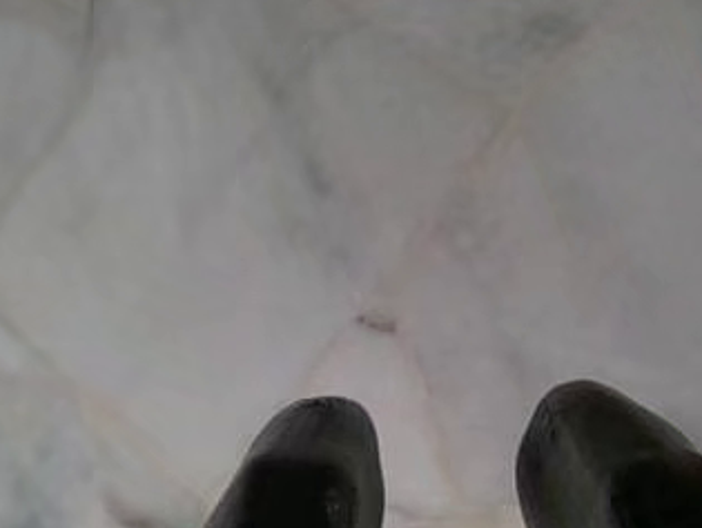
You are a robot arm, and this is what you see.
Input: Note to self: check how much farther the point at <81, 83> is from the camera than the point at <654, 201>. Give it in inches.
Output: That's about 7.1 inches.
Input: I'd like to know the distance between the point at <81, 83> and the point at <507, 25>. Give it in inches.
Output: Around 14.9 inches, point to point.
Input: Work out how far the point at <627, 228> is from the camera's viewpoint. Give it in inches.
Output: The point at <627, 228> sits about 25.5 inches away.
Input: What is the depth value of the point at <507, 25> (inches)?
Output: Depth: 27.2 inches.
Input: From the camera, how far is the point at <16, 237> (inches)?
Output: 32.4 inches.
